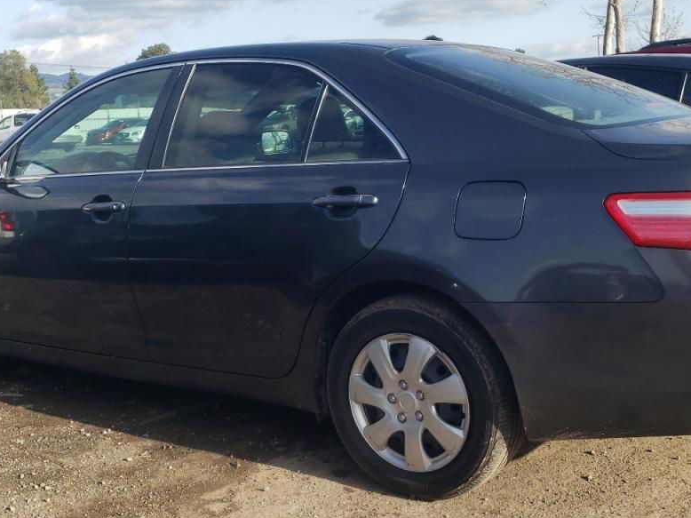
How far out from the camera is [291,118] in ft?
12.6

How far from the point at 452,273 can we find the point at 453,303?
134mm

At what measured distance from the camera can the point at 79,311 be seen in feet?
14.6

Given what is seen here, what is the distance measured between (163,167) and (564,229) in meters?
1.90

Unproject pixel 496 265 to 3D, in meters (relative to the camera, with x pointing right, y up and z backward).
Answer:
(0.50, -0.02, -3.16)

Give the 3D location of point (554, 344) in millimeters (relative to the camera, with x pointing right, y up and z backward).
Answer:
(679, -277, -3085)

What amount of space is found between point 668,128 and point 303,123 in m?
1.37

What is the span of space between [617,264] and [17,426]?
3.03 m

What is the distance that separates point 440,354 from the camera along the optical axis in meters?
3.32

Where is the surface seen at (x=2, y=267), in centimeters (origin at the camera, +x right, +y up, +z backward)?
(-171, -5, -479)

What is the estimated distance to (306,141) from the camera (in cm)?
376

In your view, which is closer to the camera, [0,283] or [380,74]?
[380,74]

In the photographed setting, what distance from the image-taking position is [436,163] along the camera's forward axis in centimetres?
336

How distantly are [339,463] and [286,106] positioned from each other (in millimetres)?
1477

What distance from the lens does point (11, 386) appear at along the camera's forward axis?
17.4ft

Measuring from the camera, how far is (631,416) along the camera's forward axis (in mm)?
3060

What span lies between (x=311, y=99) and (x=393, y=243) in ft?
2.53

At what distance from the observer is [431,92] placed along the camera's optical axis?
3.52 metres

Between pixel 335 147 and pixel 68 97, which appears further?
pixel 68 97

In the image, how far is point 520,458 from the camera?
3.84 m

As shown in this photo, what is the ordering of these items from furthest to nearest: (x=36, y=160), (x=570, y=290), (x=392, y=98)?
(x=36, y=160) → (x=392, y=98) → (x=570, y=290)

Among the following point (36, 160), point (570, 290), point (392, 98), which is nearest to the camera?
point (570, 290)

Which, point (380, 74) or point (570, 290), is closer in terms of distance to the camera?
point (570, 290)
